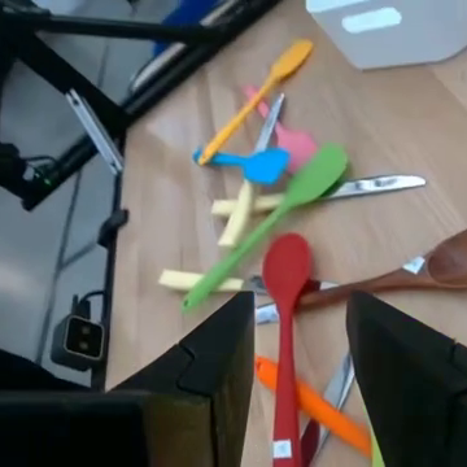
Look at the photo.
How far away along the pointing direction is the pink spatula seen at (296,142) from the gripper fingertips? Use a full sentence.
In the pointing direction, the distance still to close between the jaws and the pink spatula seen at (296,142) is 34.1 centimeters.
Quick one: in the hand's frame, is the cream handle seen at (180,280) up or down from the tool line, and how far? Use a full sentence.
The gripper's vertical error to the cream handle seen at (180,280), expressed in its own frame, is 13.5 centimeters down.
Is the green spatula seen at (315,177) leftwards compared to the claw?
No
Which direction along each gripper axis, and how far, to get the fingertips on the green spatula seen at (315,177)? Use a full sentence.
In the tool frame, the offset from the fingertips to the green spatula seen at (315,177) is 4.0 centimeters right, 2.7 centimeters down and 27.6 centimeters forward.
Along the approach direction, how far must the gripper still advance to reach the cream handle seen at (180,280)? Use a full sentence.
The gripper's remaining advance to be level with the cream handle seen at (180,280) is 28.3 centimeters.
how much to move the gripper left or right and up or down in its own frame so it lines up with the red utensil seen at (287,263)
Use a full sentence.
The sideways and vertical offset from the gripper's axis to the red utensil seen at (287,263) is 1.2 centimeters right and 8.7 centimeters down.
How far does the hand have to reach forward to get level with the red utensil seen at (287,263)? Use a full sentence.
The fingertips would come level with the red utensil seen at (287,263) after a forward move of 21.9 centimeters.
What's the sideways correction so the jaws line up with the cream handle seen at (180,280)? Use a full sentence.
The TCP must translate sideways to align with the cream handle seen at (180,280), by 8.9 centimeters left.
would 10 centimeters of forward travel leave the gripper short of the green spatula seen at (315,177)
Yes
